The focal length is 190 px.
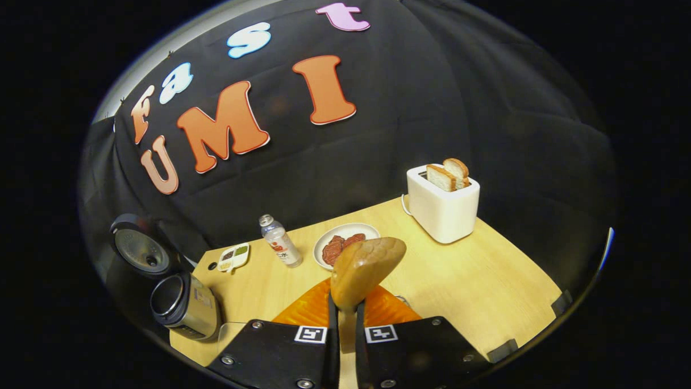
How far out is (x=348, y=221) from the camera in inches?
26.00

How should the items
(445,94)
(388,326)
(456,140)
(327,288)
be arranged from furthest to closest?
(456,140), (445,94), (327,288), (388,326)

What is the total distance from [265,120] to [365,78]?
39.9 cm

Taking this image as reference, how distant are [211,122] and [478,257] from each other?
97.0 centimetres

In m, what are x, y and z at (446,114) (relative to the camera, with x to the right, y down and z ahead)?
(0.427, -0.385, 0.608)

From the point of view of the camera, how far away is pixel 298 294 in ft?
1.284

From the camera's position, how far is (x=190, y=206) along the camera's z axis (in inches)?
24.83

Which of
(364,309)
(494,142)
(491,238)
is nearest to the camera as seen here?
(364,309)

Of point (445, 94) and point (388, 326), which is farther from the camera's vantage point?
point (445, 94)

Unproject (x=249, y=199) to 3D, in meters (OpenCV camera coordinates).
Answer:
(-0.394, 0.022, 0.670)

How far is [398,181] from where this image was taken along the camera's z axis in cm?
73.4

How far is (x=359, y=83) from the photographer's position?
54.4 cm

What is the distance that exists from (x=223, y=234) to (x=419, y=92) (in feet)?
3.682

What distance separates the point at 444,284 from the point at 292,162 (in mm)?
629

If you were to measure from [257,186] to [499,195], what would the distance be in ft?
3.285

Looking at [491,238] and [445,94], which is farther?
[445,94]

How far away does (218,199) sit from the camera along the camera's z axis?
64.4cm

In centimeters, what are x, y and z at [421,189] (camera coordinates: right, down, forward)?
(19.6, -1.6, 43.7)

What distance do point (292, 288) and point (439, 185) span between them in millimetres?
484

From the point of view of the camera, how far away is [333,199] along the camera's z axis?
0.726 metres

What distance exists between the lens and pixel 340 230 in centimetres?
58.6

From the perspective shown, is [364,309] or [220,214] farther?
[220,214]

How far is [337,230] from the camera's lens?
0.585 m
